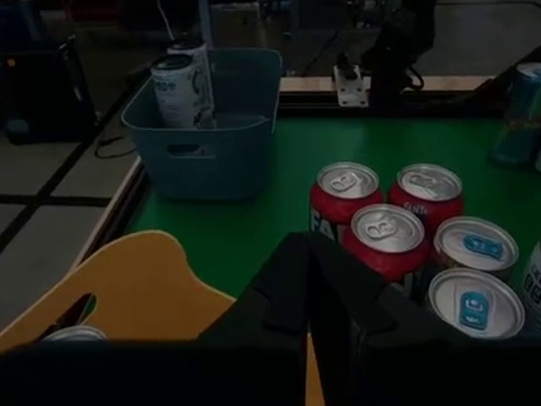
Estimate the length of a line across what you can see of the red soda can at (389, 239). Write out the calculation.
Real size ≈ 6.1 cm
Opposite edges: (357, 214), (423, 265)
Size in pixels = √((423 - 357)² + (265 - 214)²) = 83 px
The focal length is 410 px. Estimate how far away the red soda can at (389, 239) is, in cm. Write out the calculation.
Depth = focal length · real size / size in pixels = 410 · 6.1 / 83 = 30.1 cm
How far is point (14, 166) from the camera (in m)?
2.23
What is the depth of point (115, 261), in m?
0.32
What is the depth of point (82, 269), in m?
0.31
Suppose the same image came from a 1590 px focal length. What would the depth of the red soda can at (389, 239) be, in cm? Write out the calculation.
Depth = focal length · real size / size in pixels = 1590 · 6.1 / 83 = 116.9 cm
